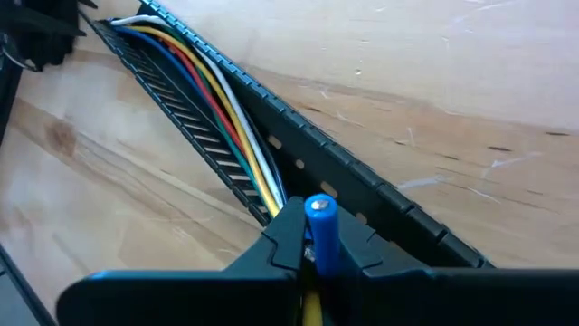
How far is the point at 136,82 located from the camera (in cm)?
29.6

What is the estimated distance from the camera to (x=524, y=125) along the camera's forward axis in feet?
0.41

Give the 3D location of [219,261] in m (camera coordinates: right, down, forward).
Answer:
(-0.047, 0.066, 0.200)

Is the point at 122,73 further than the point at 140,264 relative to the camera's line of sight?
Yes

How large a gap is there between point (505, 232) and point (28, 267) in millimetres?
486

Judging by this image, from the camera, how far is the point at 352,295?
6.1cm

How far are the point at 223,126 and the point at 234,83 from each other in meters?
0.03

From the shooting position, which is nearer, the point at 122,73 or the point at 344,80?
the point at 344,80

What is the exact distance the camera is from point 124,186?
27.7 centimetres

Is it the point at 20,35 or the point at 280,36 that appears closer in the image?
the point at 280,36

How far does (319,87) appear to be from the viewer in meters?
0.18

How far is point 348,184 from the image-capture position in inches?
5.96

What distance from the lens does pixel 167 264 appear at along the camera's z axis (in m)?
0.23

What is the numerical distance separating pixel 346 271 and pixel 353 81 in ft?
0.42

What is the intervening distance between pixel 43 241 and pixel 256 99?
0.34 m

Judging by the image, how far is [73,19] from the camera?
1.125 ft

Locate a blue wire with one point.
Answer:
[318,225]

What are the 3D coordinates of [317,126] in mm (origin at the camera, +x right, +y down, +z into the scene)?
(17, -23, 177)
